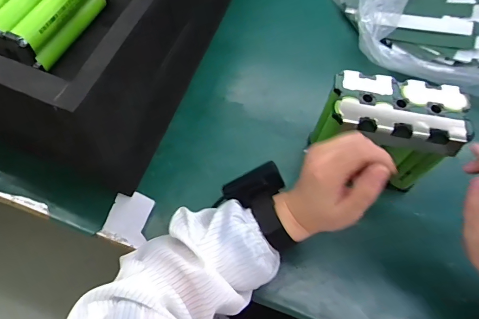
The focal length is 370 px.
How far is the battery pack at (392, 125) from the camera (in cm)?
44.5
